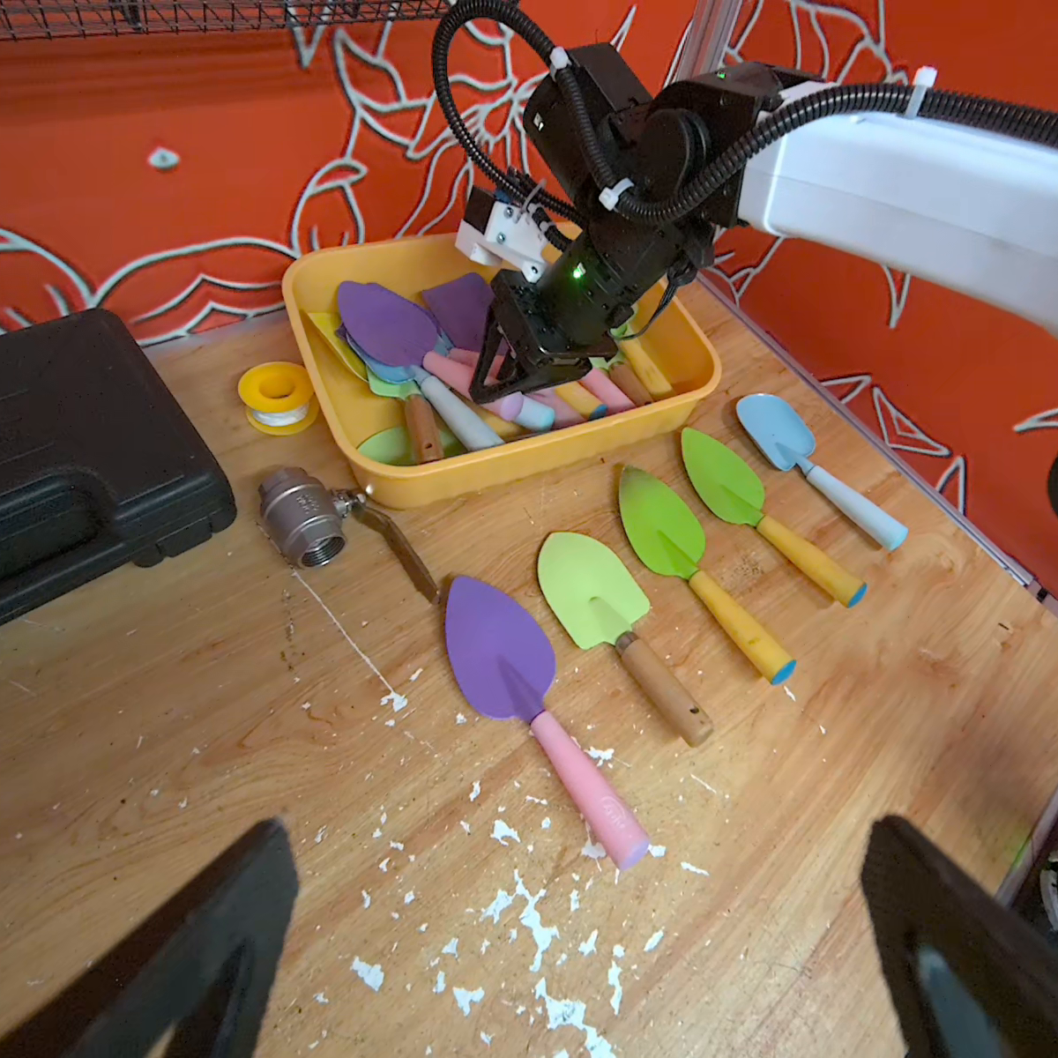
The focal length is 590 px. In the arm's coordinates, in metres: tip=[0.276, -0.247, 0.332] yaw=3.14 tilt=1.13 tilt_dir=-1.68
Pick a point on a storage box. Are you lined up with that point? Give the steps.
Storage box: pixel (543, 462)
Spot straight below the gripper: (460, 952)
Offset right in the image: about 0.031 m
Offset up in the image: about 0.312 m
Image right, in the arm's axes = (cos(yaw), sin(yaw)) = (cos(3.14), sin(3.14)) = (-1.000, 0.002)
Image up, in the arm's axes = (-sin(yaw), cos(yaw)) = (-0.002, -1.000)
Move = offset right * image right + offset up * image up = 0.031 * (-1.000, 0.002) + 0.312 * (-0.002, -1.000) = (-0.032, -0.312) m
Target = tip + move = (0.276, -0.247) + (-0.032, -0.312) = (0.244, -0.559) m
Length of the move = sqrt((-0.032)^2 + (-0.312)^2) = 0.314 m
Lined up (within 0.02 m)? 0.314 >= 0.02, so no
